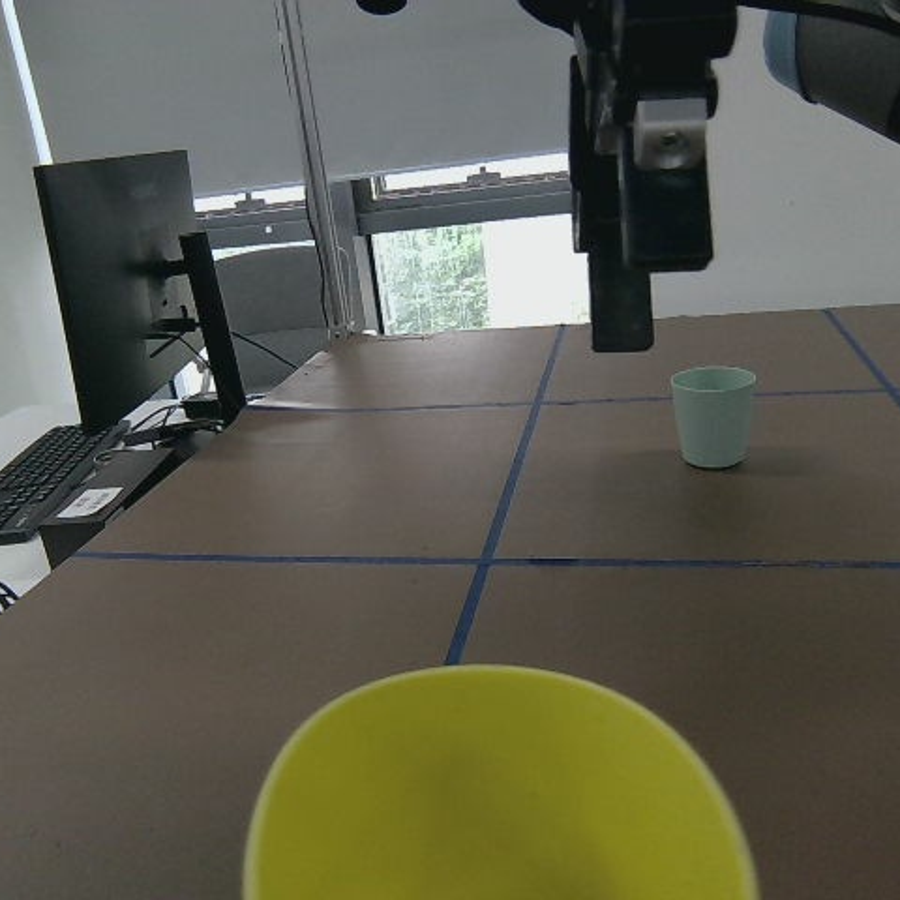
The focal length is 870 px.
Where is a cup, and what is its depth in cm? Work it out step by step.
Position in the image: (713, 394)
Endpoints: (675, 417), (750, 417)
Apparent span = 750 - 675 = 75 px
True span ~ 6.7 cm
Distance = focal length * true span / apparent span = 870 * 6.7 / 75 = 77.7 cm
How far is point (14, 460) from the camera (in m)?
1.327
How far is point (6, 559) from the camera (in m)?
1.029
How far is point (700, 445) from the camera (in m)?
0.828
